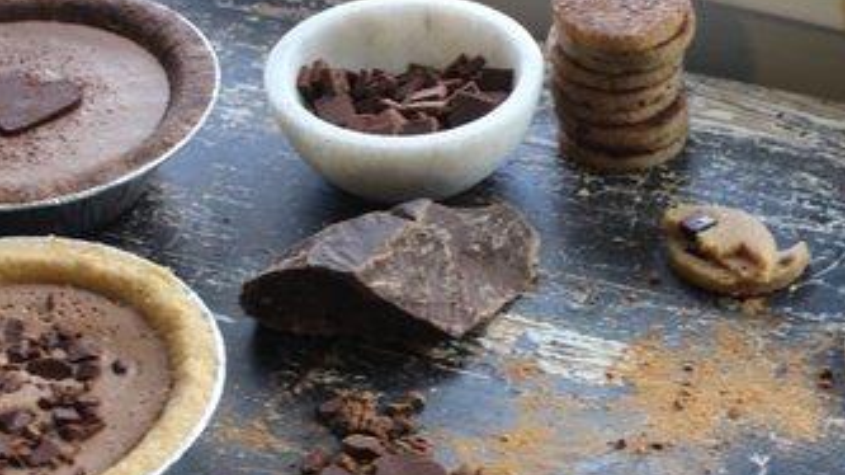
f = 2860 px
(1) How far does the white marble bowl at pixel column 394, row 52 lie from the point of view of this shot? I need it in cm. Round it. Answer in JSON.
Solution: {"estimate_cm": 152}
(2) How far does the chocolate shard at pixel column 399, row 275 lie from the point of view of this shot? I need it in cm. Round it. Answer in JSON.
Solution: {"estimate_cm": 138}
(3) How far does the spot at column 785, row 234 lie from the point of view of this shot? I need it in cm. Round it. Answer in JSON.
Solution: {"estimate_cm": 146}
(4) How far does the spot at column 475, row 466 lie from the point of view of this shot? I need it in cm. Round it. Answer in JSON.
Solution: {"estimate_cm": 133}
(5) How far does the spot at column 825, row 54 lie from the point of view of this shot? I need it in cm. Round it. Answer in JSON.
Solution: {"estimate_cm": 158}
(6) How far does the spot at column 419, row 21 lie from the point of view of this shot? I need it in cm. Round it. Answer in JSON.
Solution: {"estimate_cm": 151}
